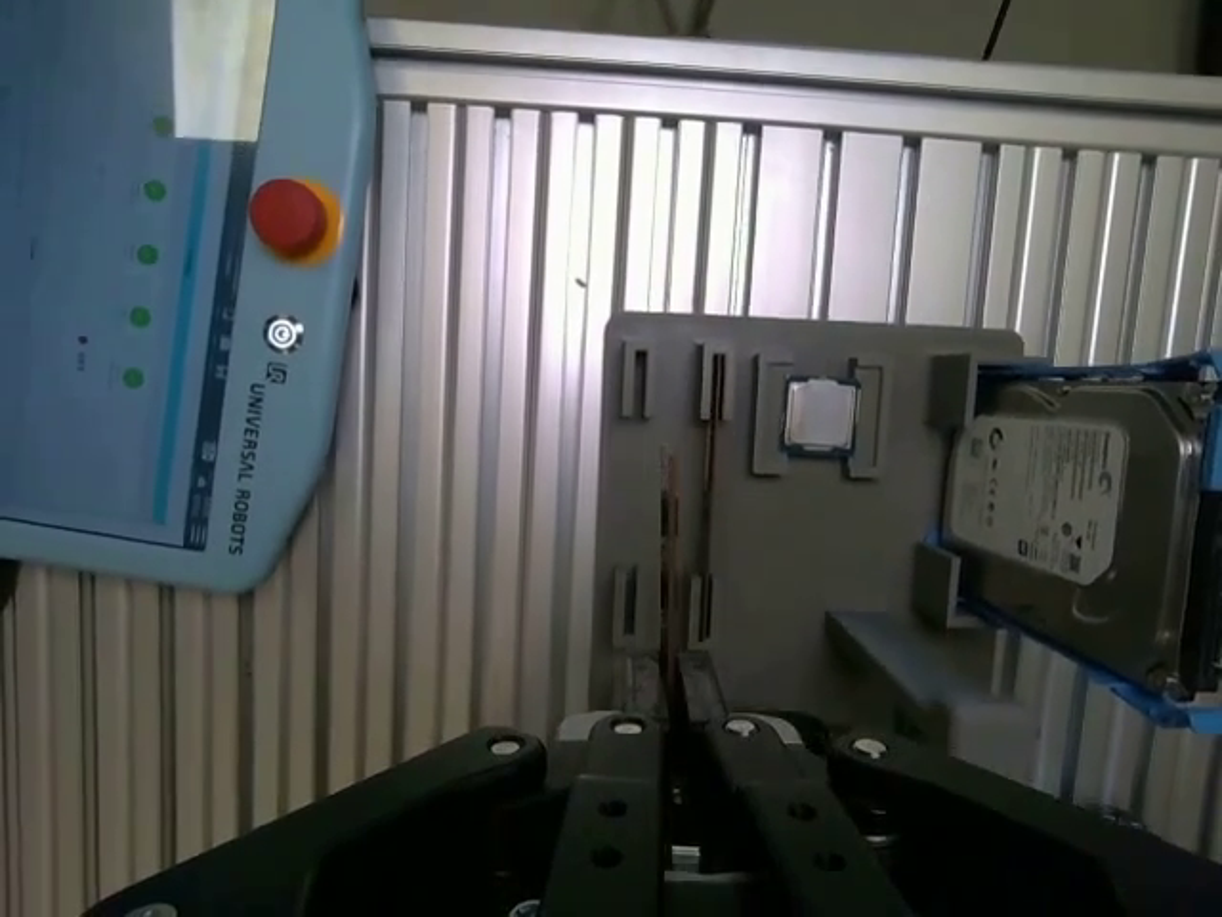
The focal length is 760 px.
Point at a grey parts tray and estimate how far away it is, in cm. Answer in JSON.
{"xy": [802, 553], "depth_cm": 37.7}
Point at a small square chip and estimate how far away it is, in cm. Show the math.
Pixel: (821, 411)
Endpoints: (817, 453), (823, 379)
Size in the image = sqrt((823 - 817)**2 + (453 - 379)**2) = 74 px
Physical size ~ 3.5 cm
Depth = focal length * physical size / size in the image = 760 * 3.5 / 74 = 35.9 cm
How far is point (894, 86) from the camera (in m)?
0.362
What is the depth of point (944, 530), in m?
0.372
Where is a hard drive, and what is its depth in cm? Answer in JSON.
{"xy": [1072, 509], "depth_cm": 27.9}
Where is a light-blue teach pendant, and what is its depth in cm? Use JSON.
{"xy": [170, 287], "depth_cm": 33.4}
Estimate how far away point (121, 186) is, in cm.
32.9
